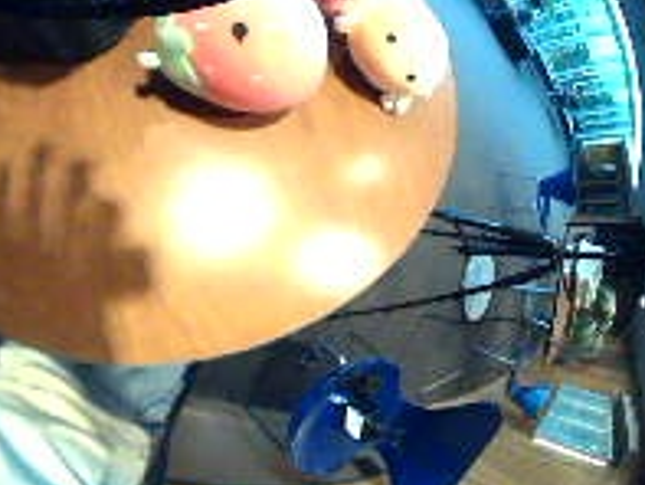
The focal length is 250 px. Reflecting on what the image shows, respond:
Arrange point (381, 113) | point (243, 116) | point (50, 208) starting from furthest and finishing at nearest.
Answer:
point (381, 113), point (243, 116), point (50, 208)

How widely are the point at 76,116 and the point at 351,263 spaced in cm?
31.3

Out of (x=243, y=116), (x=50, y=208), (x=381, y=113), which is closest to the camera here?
(x=50, y=208)

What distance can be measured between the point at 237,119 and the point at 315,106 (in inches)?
3.62

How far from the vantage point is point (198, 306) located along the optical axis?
0.617 feet

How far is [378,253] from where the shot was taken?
0.957 feet

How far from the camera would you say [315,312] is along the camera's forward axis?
0.248 metres

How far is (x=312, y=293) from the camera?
0.246 meters

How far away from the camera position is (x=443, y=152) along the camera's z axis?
0.372m

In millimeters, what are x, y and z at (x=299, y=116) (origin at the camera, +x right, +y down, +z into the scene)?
(-19, -134, 249)

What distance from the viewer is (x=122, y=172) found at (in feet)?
0.519

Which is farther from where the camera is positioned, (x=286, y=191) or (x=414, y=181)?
(x=414, y=181)

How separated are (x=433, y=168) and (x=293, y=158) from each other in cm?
22.5

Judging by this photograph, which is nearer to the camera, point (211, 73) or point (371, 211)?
point (211, 73)

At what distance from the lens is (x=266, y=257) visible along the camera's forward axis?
0.223 metres

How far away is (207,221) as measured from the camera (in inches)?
7.75

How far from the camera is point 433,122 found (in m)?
0.367

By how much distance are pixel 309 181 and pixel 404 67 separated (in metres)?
0.157

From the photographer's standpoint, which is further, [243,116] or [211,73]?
[243,116]

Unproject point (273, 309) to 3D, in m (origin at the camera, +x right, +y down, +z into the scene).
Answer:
(-0.045, 0.063, 0.224)

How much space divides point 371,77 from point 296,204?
173mm

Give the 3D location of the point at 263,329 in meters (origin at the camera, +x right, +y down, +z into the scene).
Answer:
(-0.053, 0.082, 0.218)

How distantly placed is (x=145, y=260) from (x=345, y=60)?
1.091 ft
